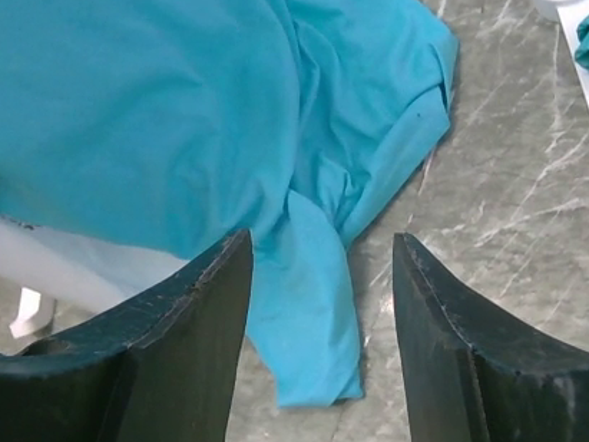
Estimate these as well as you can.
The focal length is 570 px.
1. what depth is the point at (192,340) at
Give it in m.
0.097 m
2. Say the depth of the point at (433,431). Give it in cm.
8.7 cm
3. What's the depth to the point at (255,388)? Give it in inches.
18.4 in
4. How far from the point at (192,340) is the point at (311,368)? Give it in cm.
33.4 cm
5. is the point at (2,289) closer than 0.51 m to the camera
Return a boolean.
False
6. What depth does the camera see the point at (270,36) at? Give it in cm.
45.9 cm
